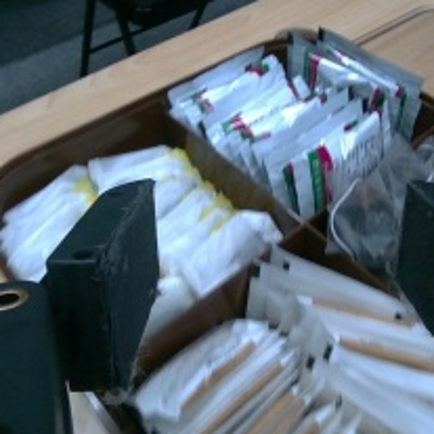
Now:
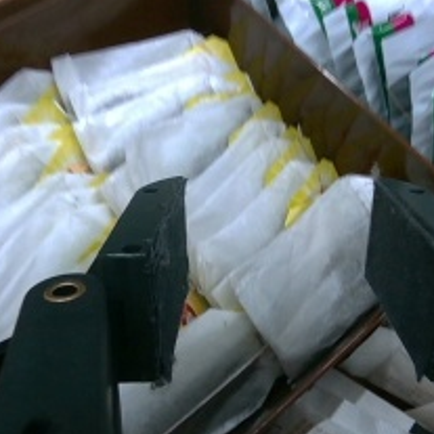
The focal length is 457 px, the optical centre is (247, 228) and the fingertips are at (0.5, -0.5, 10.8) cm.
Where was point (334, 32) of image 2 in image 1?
[233, 143]
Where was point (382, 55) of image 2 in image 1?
[254, 151]
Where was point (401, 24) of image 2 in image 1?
[263, 136]
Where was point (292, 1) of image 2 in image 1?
[213, 128]
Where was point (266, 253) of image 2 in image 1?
[198, 251]
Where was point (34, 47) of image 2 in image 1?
[80, 154]
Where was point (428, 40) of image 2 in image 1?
[277, 144]
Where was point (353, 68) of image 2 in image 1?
[243, 160]
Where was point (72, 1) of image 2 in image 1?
[101, 131]
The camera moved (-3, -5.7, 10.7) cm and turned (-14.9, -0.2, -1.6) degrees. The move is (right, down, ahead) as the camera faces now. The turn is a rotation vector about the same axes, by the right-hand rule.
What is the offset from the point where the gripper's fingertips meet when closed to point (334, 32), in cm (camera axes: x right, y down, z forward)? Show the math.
In image 1: (233, 143)
Lens distortion: small
Corrected for the turn = (233, 143) rotated by (14.9, 0.2, 1.6) degrees = (238, 10)
Shift in x = 238 - 334 = -96 px
Pixels from centre = 238 - 247 = -9 px
Depth = (focal length × move right - pixels from centre × move ahead) / shift = (457 × (-3) - (-9) × 10.7) / (-96) = (-1371 - (-96.3)) / (-96) = -1274.7 / (-96) = 13.3 cm
Right of the camera = (x - centre x) × depth / focal length = (334 - 247) × 13.3 / 457 = 2.5 cm
Down from the camera = (y - centre y) × depth / focal length = (32 - 228) × 13.3 / 457 = -5.7 cm
Offset = (right, down, depth) - fingertips = (2.5, -5.7, 13.3) - (0.5, -0.5, 10.8) = (2.0, -5.2, 2.5) cm
Would the fingertips close on that exact spot? no
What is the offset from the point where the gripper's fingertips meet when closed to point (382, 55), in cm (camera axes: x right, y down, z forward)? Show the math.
In image 1: (254, 151)
Lens distortion: small
Corrected for the turn = (254, 151) rotated by (14.9, 0.2, 1.6) degrees = (260, 20)
Shift in x = 260 - 382 = -122 px
Pixels from centre = 260 - 247 = 13 px
Depth = (focal length × move right - pixels from centre × move ahead) / shift = (457 × (-3) - 13 × 10.7) / (-122) = (-1371 - 139.1) / (-122) = -1510.1 / (-122) = 12.4 cm
Right of the camera = (x - centre x) × depth / focal length = (382 - 247) × 12.4 / 457 = 3.7 cm
Down from the camera = (y - centre y) × depth / focal length = (55 - 228) × 12.4 / 457 = -4.7 cm
Offset = (right, down, depth) - fingertips = (3.7, -4.7, 12.4) - (0.5, -0.5, 10.8) = (3.2, -4.2, 1.6) cm
Would the fingertips close on that exact spot? no
